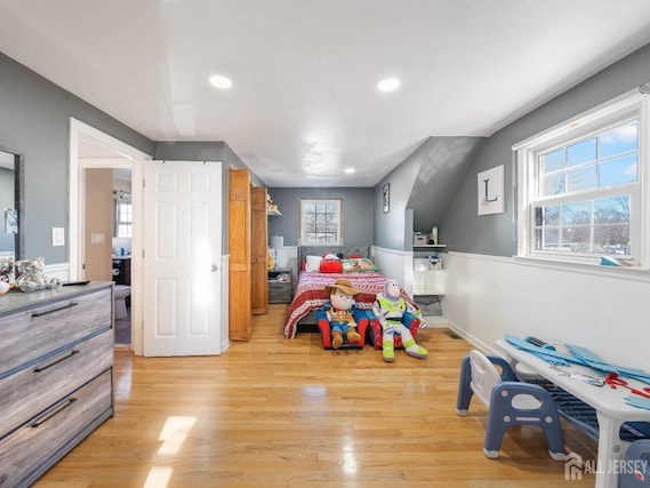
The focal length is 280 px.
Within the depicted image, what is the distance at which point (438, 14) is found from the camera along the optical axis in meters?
1.30

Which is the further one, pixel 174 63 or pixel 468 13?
pixel 174 63

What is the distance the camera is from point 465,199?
11.3 ft

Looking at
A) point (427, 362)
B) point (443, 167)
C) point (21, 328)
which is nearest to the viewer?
point (21, 328)

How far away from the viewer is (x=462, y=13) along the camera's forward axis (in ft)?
4.27

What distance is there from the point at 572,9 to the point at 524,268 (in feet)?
6.04

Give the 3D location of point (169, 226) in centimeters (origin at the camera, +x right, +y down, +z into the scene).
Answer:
(-159, -18, 279)

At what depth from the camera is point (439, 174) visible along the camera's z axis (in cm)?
343

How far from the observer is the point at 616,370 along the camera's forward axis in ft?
4.98

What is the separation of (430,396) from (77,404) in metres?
2.34

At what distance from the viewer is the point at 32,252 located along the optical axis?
1.66 meters

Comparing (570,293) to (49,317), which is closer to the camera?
(49,317)

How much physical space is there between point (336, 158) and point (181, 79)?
6.96 ft

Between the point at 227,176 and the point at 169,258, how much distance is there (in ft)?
3.55

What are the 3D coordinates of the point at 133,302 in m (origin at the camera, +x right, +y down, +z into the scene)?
(-2.01, 0.61, 2.86)

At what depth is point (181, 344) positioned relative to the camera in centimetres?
282

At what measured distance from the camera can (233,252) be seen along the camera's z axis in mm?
3247

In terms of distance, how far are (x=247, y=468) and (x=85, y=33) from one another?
241cm

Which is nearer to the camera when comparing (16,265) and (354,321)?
(16,265)

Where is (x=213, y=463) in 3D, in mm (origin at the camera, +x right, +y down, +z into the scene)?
(-617, 1204, 1511)

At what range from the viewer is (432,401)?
2.10 m

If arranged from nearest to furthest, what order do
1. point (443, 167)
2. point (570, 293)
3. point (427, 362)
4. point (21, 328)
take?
point (21, 328)
point (570, 293)
point (427, 362)
point (443, 167)

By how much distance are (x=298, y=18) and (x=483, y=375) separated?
2.22 meters
